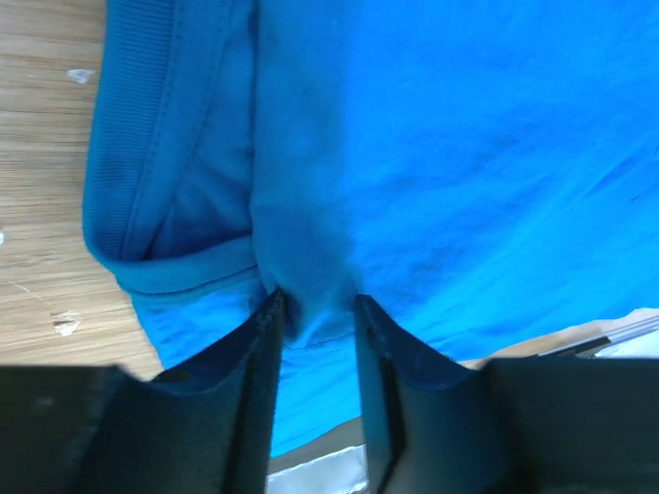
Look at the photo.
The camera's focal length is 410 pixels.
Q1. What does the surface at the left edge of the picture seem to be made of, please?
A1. It seems to be made of light-coloured wood.

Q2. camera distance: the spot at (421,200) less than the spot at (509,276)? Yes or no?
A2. yes

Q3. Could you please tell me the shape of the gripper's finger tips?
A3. Narrow and tapered

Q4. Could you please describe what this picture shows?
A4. A dark two-fingered gripper is positioned over a bright blue fabric garment lying on a light wooden surface, with some white and grey items partly visible at the lower right.

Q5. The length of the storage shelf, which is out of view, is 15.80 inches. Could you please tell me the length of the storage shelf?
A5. 15.80 inches

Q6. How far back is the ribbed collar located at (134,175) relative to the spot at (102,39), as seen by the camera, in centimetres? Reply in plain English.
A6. Something like 2.2 centimetres.

